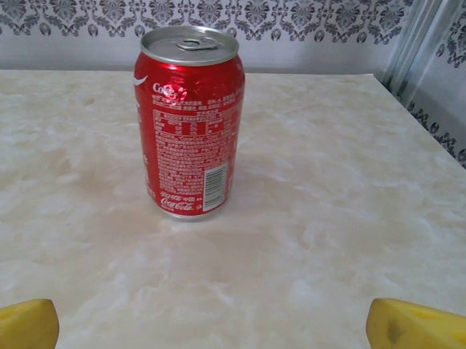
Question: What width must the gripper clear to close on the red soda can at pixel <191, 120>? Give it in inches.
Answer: approximately 2.4 in

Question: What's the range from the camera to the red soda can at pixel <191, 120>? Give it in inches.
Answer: approximately 6.8 in

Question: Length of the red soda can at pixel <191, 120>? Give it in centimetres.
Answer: approximately 12.1 cm

